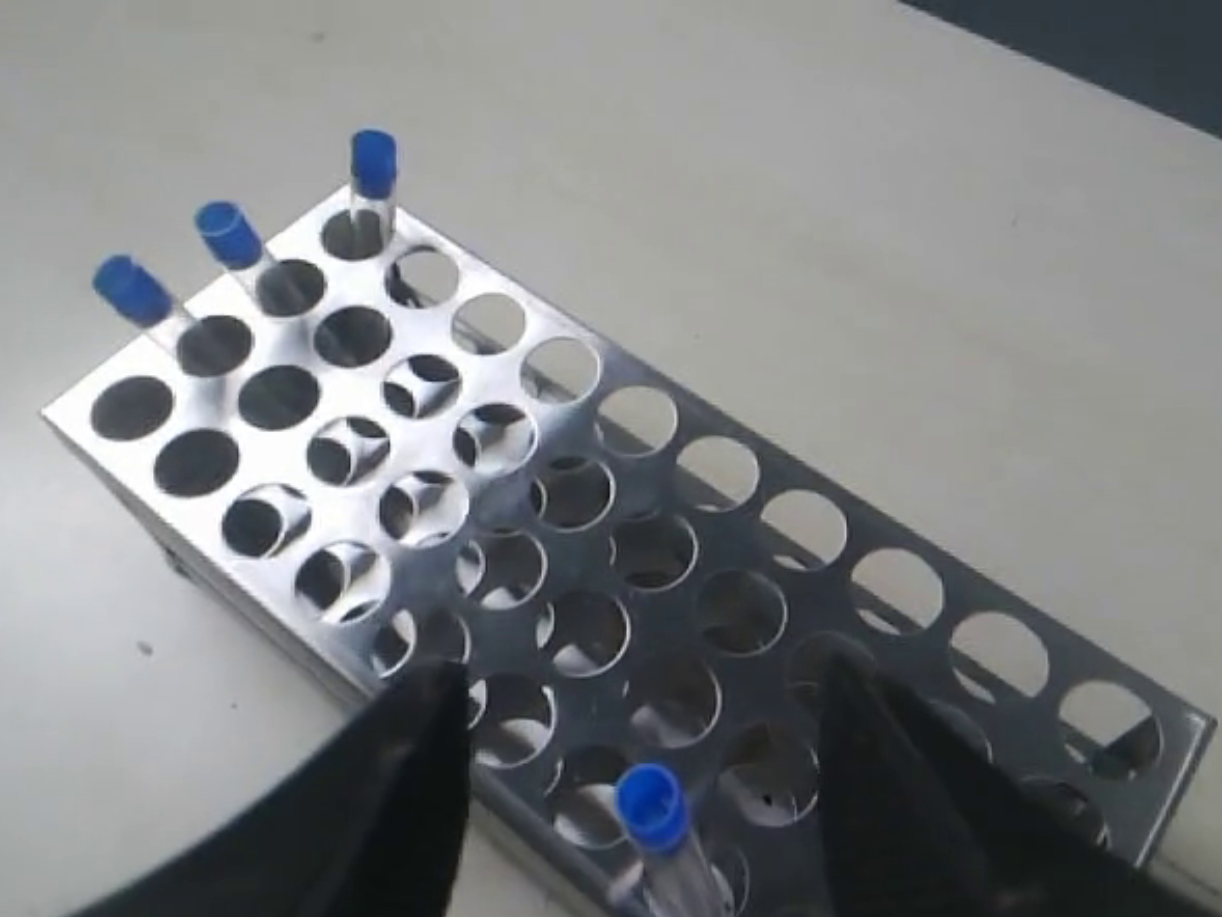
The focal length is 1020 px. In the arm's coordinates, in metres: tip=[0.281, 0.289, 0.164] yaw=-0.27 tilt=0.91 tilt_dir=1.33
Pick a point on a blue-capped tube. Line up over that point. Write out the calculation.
Blue-capped tube: at (689, 897)
Where the gripper would land: (651, 840)
Offset right in the image ≈ 0.008 m
Offset up in the image ≈ -0.005 m
Image right, in the arm's axes = (cos(yaw), sin(yaw)) = (cos(-0.27), sin(-0.27)) = (0.964, -0.267)
Image up, in the arm's axes = (-sin(yaw), cos(yaw)) = (0.267, 0.964)
Move = offset right * image right + offset up * image up = 0.008 * (0.964, -0.267) + (-0.005) * (0.267, 0.964) = (0.006, -0.007) m
Goal = tip + move = (0.281, 0.289) + (0.006, -0.007) = (0.287, 0.282) m
Length of the move = sqrt(0.006^2 + (-0.007)^2) = 0.009 m
Lined up to begin with (within 0.02 m)? 0.009 < 0.02, so yes
